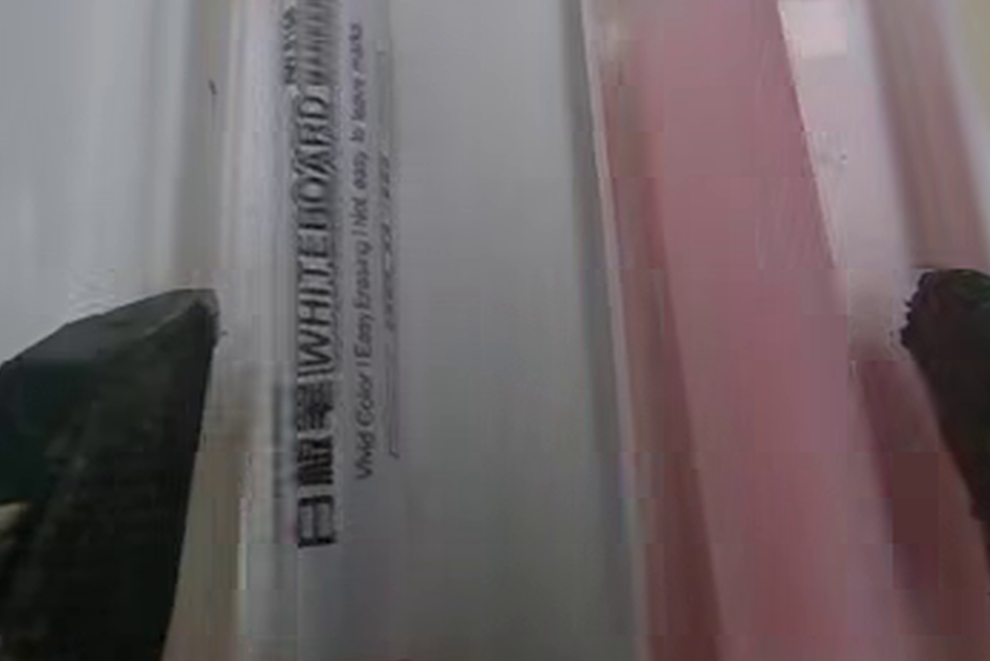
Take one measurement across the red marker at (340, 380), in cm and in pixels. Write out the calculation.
Real size ~ 1.1 cm
Edges: (286, 380), (392, 380)
Size in the image = 392 - 286 = 106 px
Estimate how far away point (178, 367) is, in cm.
9.3
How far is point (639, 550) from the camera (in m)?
0.11
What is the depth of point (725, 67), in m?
0.12
